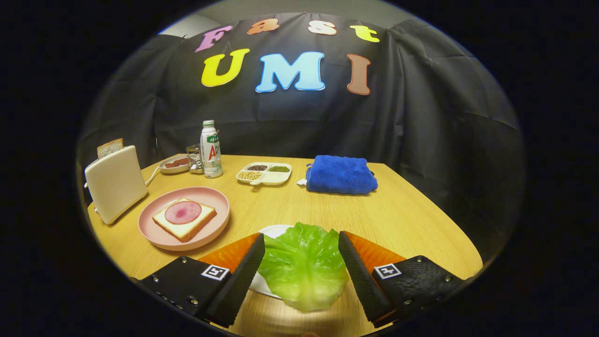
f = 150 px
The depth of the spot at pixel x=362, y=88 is 68 cm.
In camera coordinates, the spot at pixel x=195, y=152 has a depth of 44 cm.
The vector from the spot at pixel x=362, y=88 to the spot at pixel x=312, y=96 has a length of 30 cm.
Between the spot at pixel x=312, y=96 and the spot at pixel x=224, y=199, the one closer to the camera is the spot at pixel x=224, y=199.
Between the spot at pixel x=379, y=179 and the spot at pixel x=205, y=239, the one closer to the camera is the spot at pixel x=205, y=239.
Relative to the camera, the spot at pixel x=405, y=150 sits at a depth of 69 cm.
